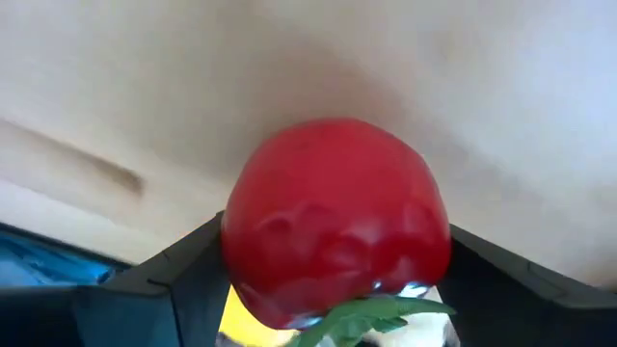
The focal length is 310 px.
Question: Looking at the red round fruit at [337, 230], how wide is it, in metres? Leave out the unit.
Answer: 0.060

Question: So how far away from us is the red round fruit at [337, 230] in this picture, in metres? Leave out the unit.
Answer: 0.071

